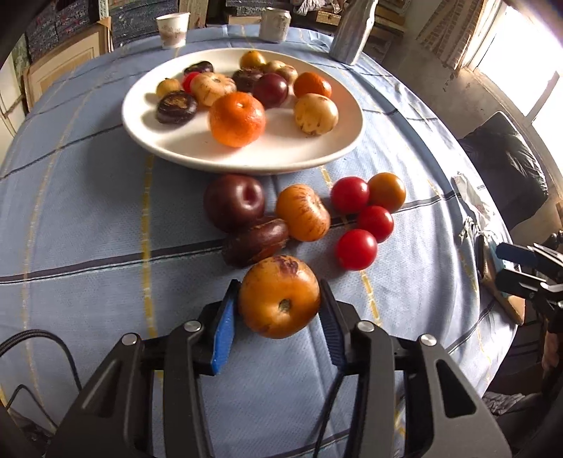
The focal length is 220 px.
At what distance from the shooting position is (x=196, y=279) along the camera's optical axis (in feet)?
0.44

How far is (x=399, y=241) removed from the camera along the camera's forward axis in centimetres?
17.9

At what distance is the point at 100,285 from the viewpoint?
0.378 feet

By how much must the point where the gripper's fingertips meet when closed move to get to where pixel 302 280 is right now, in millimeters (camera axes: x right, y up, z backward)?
(12, 11, 27)

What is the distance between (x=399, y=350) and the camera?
67mm

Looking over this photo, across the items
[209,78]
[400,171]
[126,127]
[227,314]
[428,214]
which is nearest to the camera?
[227,314]

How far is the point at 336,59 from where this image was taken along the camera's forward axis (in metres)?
0.36

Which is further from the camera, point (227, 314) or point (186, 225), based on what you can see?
point (186, 225)

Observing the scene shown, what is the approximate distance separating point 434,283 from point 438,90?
1.59m

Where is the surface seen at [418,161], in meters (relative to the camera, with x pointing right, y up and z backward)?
(0.194, 0.098, -0.243)

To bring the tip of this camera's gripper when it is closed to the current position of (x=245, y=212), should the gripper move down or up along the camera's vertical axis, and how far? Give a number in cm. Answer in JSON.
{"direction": "up", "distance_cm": 4.6}

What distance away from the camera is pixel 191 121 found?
0.18 m

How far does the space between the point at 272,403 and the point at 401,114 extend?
15.85 inches

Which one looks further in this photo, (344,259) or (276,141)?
(276,141)

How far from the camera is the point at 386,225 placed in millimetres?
152

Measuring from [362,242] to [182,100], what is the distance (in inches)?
7.81

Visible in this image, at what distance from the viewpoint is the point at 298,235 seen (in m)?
0.14

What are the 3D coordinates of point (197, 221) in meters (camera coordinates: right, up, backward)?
(-0.059, 0.008, -0.152)

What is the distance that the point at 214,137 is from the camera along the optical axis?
158mm

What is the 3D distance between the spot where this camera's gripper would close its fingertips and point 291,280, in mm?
32

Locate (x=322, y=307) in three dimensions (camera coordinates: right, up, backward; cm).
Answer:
(2.3, -3.8, -10.4)

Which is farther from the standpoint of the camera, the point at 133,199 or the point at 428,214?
the point at 428,214

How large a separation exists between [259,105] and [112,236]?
0.16 m

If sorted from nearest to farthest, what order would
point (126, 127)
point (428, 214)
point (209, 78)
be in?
point (126, 127) → point (209, 78) → point (428, 214)

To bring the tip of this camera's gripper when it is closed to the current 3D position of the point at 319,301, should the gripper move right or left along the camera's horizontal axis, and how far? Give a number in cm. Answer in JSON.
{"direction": "right", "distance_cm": 2.2}

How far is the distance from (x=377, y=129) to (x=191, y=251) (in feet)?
0.90

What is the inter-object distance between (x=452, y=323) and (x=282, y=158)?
0.23 meters
